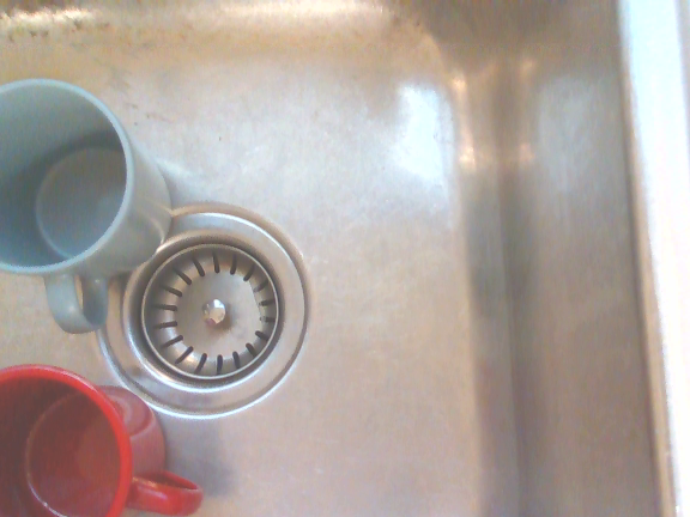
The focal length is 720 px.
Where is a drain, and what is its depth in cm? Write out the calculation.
Location: (211, 299)
Edge pixels: (141, 312), (278, 312)
Size in the image = 278 - 141 = 137 px
Real size ≈ 7.2 cm
Distance = focal length · real size / size in the image = 720 · 7.2 / 137 = 37.8 cm
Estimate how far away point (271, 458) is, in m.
0.384
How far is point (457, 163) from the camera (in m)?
0.396
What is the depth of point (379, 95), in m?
0.400
